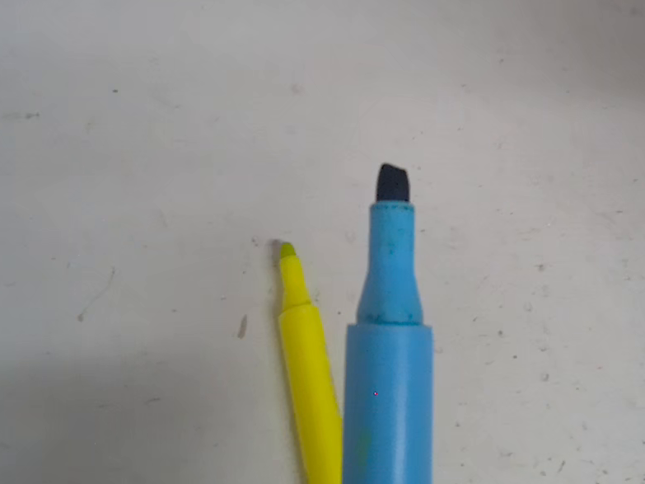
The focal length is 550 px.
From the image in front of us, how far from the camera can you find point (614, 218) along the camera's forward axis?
0.273m

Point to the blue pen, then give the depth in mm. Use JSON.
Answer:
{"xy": [386, 433], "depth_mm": 85}

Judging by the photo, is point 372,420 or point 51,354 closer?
point 372,420

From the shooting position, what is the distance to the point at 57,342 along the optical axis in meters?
0.186

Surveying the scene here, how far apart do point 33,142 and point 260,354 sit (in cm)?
10.8

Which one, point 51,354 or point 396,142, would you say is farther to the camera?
point 396,142

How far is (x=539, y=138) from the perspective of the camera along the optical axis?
282mm

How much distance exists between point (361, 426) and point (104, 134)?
0.564ft

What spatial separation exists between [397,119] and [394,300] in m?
0.184

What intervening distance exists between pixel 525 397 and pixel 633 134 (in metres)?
0.174

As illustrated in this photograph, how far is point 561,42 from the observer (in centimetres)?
32.0

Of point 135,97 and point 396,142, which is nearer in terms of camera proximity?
point 135,97

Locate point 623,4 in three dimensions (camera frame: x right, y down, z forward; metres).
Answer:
(0.201, -0.147, 0.356)

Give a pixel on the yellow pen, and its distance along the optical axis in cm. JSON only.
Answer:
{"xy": [312, 412], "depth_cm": 18.3}

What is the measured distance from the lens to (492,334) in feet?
0.741

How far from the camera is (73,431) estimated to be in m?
0.176

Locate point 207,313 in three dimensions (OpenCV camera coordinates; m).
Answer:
(-0.039, 0.024, 0.201)

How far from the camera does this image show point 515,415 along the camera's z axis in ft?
0.699

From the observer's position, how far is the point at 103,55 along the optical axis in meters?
0.235
